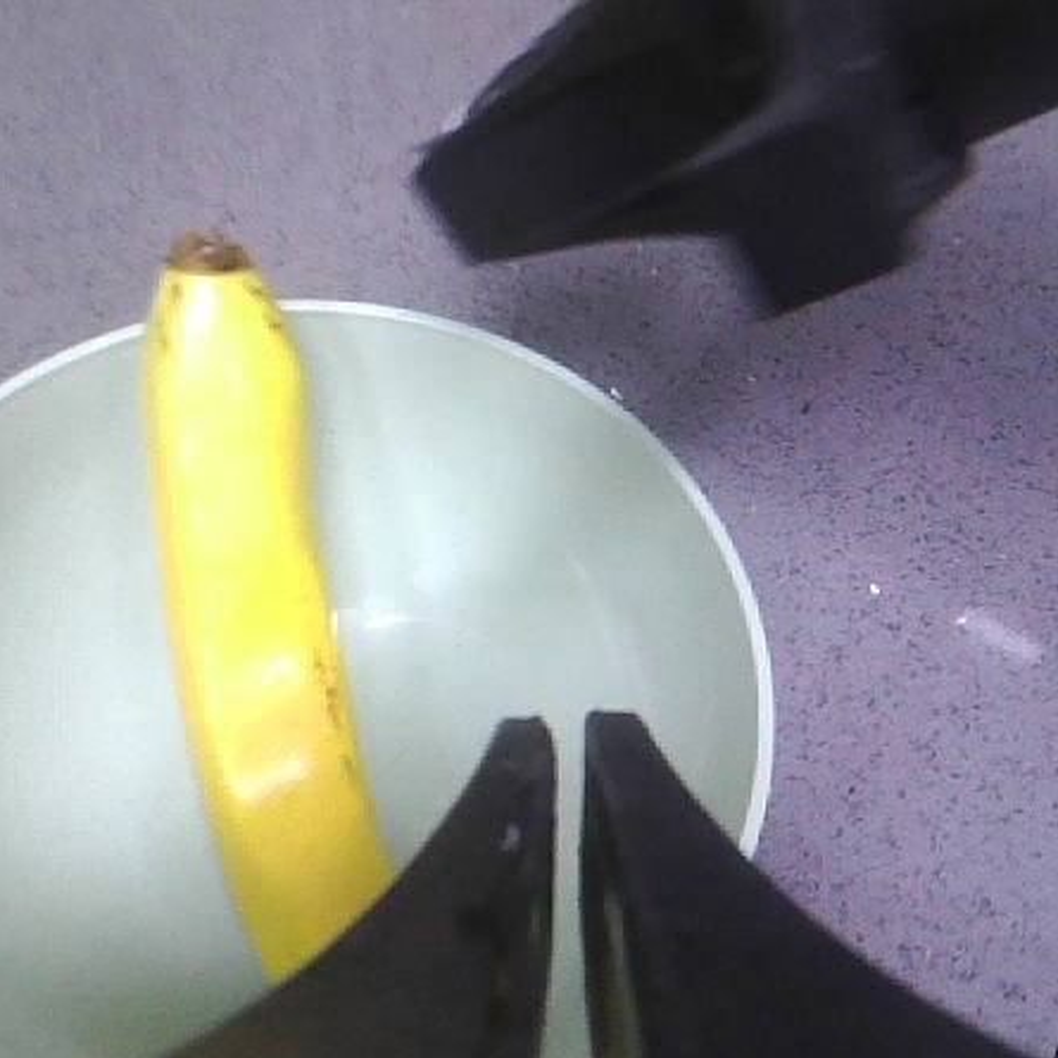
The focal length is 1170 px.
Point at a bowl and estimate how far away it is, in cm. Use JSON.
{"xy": [495, 526], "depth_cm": 32.3}
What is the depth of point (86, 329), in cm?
39.5
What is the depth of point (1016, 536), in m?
0.400
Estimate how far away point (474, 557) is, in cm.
32.8
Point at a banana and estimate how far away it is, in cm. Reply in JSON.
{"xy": [246, 619], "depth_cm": 27.0}
